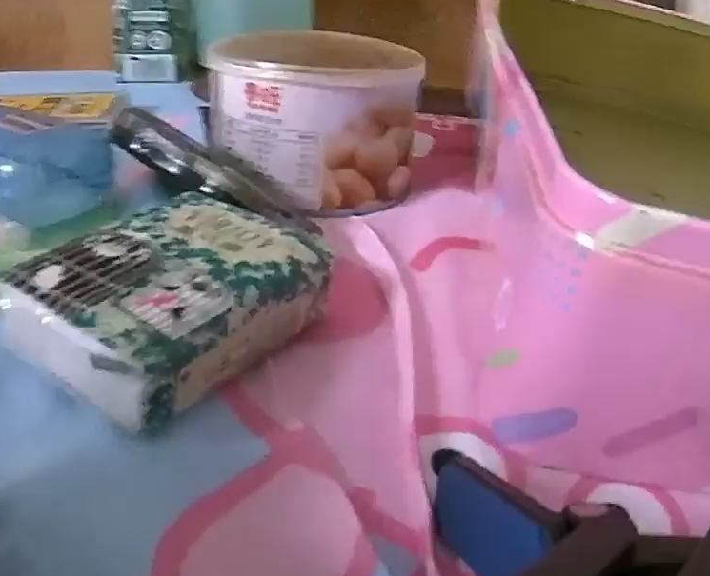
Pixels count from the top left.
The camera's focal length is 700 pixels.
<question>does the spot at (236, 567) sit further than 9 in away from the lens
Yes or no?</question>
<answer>no</answer>
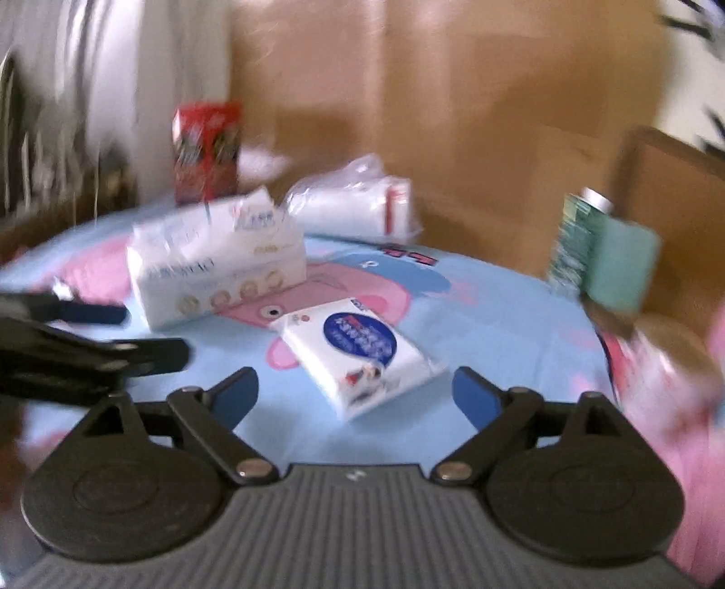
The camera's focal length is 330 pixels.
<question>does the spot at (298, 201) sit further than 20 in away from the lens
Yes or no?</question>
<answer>no</answer>
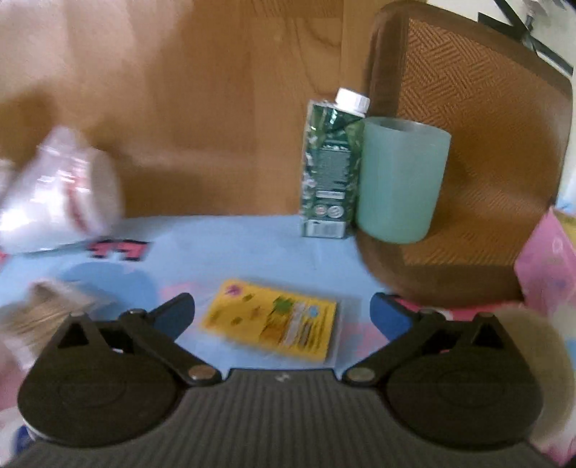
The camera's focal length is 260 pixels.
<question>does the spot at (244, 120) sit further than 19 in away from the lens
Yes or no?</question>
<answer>no</answer>
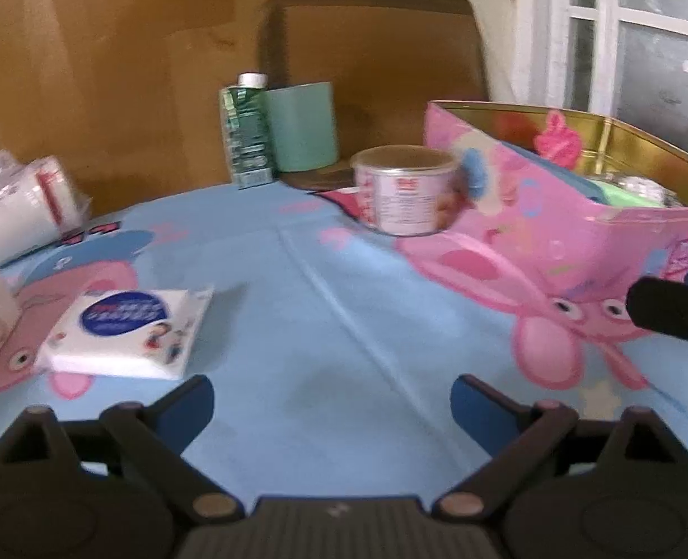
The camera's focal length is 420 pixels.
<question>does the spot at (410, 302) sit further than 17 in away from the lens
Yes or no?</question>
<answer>no</answer>
